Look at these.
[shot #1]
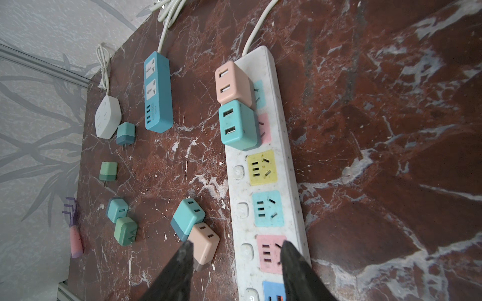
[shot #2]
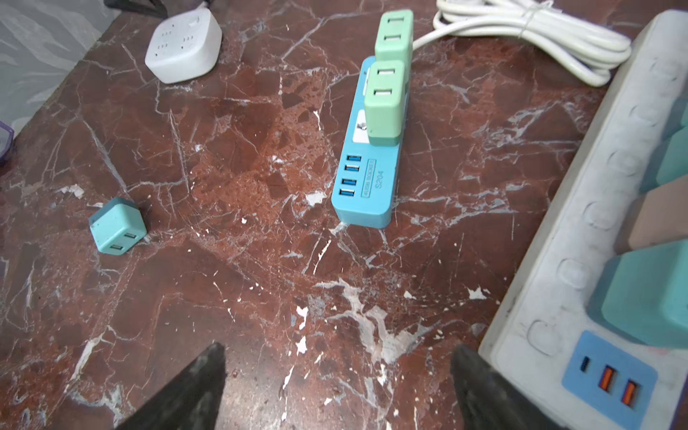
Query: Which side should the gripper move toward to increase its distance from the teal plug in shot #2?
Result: right
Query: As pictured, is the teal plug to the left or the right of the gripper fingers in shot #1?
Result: left
